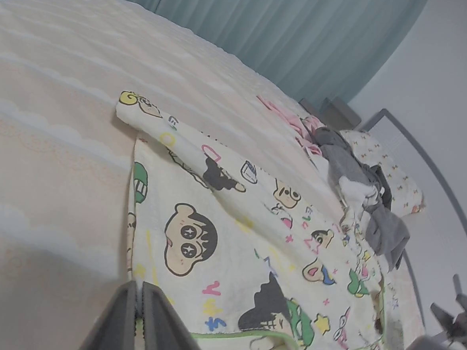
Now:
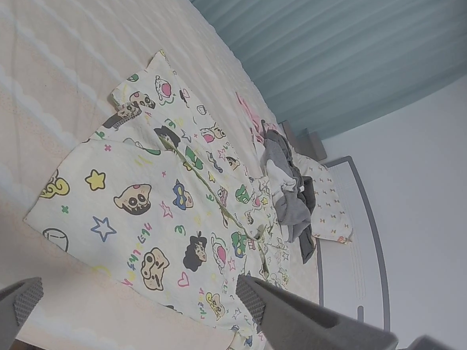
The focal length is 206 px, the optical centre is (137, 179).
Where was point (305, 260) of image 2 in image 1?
[397, 271]
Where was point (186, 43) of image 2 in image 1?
[168, 57]
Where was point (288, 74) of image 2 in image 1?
[289, 48]
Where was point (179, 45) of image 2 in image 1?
[160, 63]
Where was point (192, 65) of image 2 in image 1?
[193, 86]
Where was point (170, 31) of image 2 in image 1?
[138, 48]
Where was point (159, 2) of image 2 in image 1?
[110, 19]
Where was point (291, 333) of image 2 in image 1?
on the gripper
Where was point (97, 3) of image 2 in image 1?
out of view
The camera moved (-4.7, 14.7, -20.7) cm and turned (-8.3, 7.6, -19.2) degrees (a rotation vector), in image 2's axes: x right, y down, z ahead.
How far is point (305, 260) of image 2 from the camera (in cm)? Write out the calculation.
Same point in image 1: (397, 271)
Lens distortion: too large to triangulate
Depth ≈ 72.7 cm
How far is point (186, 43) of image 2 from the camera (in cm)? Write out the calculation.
Same point in image 1: (168, 57)
Lens distortion: too large to triangulate
Depth ≈ 55.3 cm
